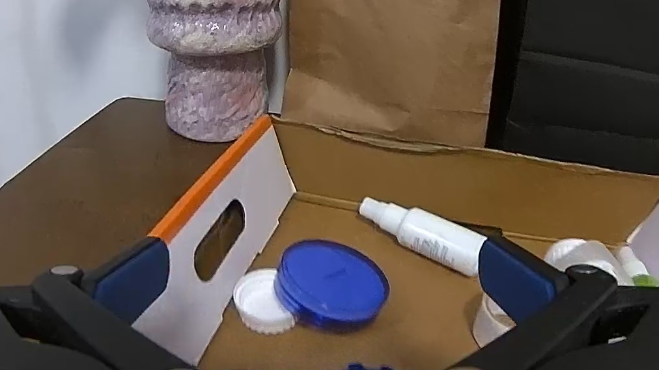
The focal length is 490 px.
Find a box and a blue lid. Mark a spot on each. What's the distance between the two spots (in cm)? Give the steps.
Box: at (296, 181), depth ~ 38.0 cm
Blue lid: at (325, 283), depth ~ 26.6 cm
Gap in the image plane ~ 5.1 cm
Depth gap = 38.0 - 26.6 = 11.4 cm
Total distance = sqrt(gap in the image plane**2 + depth gap**2) = sqrt(5.1**2 + 11.4**2) = 12.5 cm
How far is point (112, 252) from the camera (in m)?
0.310
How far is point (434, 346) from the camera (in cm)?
25.5
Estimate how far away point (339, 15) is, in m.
0.455
